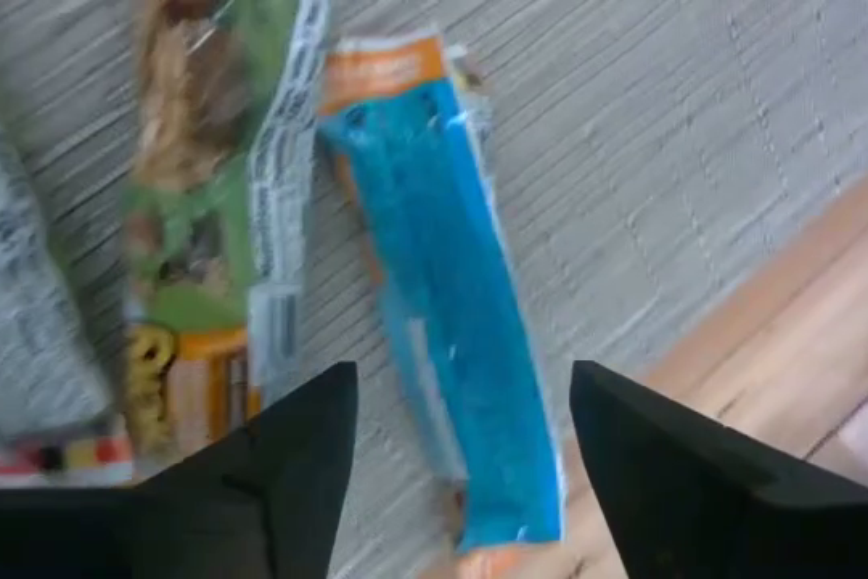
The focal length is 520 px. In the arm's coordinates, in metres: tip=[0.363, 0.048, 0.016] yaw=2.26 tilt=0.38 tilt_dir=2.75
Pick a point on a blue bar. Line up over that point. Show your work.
Blue bar: at (447, 348)
Going straight down, the gripper lands at: (436, 356)
Offset right in the picture ~ 0.003 m
Offset up in the picture ~ 0.002 m
Picture right, in the arm's axes = (cos(yaw), sin(yaw)) = (cos(2.26), sin(2.26)) = (-0.636, 0.772)
Picture up, in the arm's axes = (-sin(yaw), cos(yaw)) = (-0.772, -0.636)
Move = offset right * picture right + offset up * picture up = 0.003 * (-0.636, 0.772) + 0.002 * (-0.772, -0.636) = (-0.003, 0.001) m
Target = tip + move = (0.363, 0.048) + (-0.003, 0.001) = (0.360, 0.049) m
Length of the move = sqrt((-0.003)**2 + 0.001**2) = 0.003 m
Already lined up (within 0.02 m)? 0.003 < 0.02, so yes
